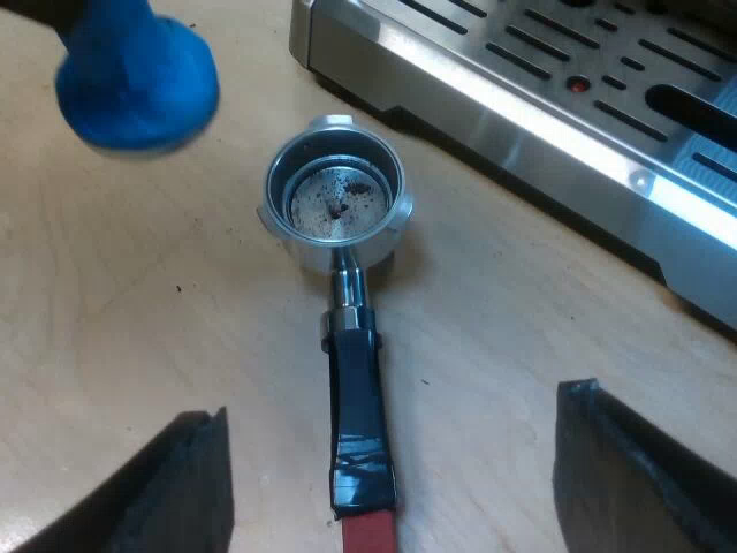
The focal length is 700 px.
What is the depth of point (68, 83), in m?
0.216
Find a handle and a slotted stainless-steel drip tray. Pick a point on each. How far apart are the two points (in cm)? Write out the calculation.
Handle: pixel (362, 469), depth ≈ 27.0 cm
Slotted stainless-steel drip tray: pixel (600, 100), depth ≈ 31.9 cm
Difference in the image plane ≈ 18.7 cm
Depth difference = 31.9 − 27.0 = 4.9 cm
Straight-line distance = √(difference in the image plane² + depth difference²) = √(18.7² + 4.9²) = 19.3 cm
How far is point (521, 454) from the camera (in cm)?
29.7
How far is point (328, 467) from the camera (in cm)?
29.8
